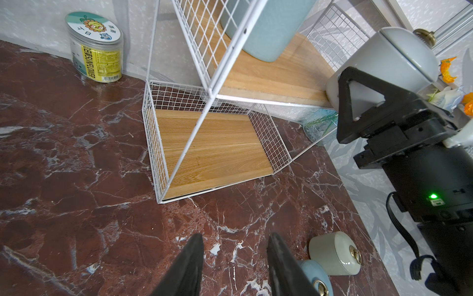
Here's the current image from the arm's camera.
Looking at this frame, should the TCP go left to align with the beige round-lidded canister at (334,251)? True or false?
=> false
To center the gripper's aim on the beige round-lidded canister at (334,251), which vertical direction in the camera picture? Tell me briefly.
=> That's a move down.
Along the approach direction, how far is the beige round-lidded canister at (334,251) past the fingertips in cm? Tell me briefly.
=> About 15.3 cm along the axis.
